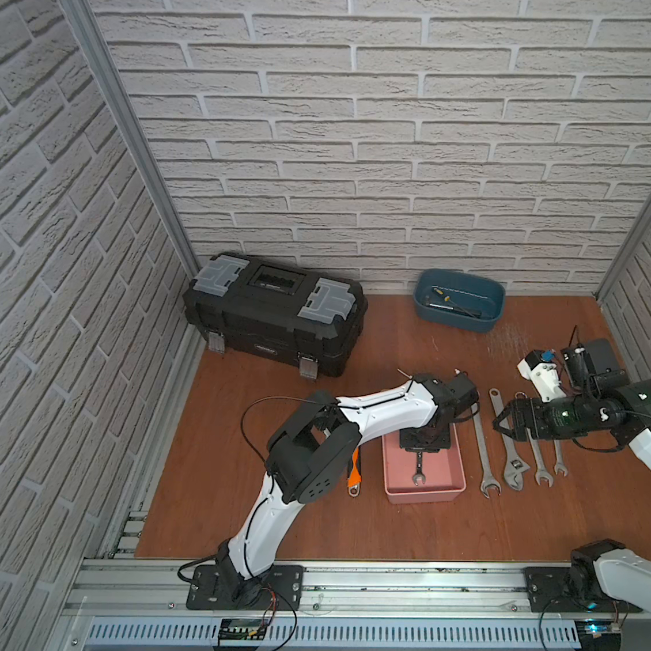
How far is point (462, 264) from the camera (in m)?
1.192
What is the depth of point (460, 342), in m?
1.122
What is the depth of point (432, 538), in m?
0.815
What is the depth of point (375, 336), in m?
1.132
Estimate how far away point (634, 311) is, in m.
1.124
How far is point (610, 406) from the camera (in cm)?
51.4
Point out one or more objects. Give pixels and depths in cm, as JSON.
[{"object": "teal plastic bin", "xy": [465, 299], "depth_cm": 121.4}, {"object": "screwdriver in teal bin", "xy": [448, 298], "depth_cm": 120.3}, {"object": "black plastic toolbox", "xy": [330, 313], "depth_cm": 93.8}]
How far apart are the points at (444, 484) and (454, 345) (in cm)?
37.7
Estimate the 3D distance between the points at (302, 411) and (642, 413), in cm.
41.8
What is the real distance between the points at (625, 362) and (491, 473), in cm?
55.3
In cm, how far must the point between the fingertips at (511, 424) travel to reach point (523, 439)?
9.3
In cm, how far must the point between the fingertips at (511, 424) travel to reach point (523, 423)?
9.6
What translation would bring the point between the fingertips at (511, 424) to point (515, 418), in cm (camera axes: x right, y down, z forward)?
-2.1, -3.0, -9.0
